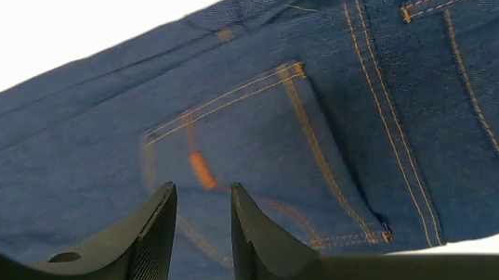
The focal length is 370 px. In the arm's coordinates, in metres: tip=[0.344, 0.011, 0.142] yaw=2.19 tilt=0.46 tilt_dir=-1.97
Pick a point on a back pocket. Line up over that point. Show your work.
Back pocket: pixel (255, 152)
Going straight down, the gripper lands at: (248, 102)
Offset right in the image ≈ 0.006 m
Offset up in the image ≈ -0.034 m
Image right, in the arm's axes = (cos(yaw), sin(yaw)) = (cos(2.19), sin(2.19)) = (-0.580, 0.814)
Image up, in the arm's axes = (-sin(yaw), cos(yaw)) = (-0.814, -0.580)
Move = offset right * image right + offset up * image up = 0.006 * (-0.580, 0.814) + (-0.034) * (-0.814, -0.580) = (0.024, 0.025) m
New position = tip + move = (0.344, 0.011) + (0.024, 0.025) = (0.368, 0.036) m
Distance to move = sqrt(0.024^2 + 0.025^2) = 0.035 m
Lined up before the move (within 0.02 m)? 0.035 >= 0.02, so no
